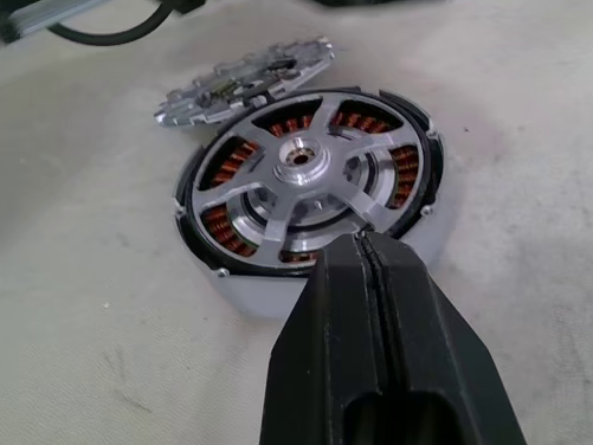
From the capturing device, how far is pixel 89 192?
21.1 cm

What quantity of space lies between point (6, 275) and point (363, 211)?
152mm

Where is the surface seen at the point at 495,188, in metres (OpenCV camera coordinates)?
(0.068, -0.012, 0.155)

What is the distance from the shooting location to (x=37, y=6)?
0.118 meters

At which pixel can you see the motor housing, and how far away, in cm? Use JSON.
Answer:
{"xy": [305, 197], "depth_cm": 14.1}

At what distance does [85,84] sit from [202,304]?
18.1 cm

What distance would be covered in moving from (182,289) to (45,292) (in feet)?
0.192

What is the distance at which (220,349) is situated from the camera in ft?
0.482

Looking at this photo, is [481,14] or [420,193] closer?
[420,193]

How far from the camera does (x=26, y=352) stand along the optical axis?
0.547 ft

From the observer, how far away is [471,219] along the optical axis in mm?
151

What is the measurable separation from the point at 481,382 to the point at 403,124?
0.361ft

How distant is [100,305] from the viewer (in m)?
0.169

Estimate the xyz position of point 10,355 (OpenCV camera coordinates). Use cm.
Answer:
(-10.1, 4.7, 16.8)

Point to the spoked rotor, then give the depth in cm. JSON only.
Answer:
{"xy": [298, 159], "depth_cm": 15.9}

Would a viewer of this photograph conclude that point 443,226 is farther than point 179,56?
No

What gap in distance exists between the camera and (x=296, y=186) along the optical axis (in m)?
0.146

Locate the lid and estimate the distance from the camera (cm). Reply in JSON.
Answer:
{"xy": [246, 78], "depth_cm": 19.2}

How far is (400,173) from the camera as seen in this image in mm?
148

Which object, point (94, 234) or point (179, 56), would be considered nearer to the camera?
point (94, 234)
